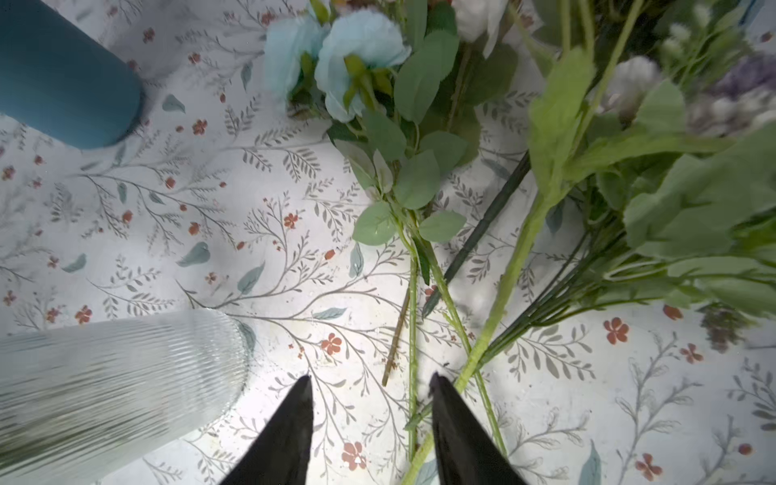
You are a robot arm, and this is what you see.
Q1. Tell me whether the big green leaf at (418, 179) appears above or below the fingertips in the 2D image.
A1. above

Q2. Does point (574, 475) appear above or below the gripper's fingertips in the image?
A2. below

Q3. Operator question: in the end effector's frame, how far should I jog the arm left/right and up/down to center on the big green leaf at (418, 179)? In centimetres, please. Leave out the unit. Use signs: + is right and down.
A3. 3.5, -3.3

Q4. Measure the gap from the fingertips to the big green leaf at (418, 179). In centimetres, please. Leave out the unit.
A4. 14.0

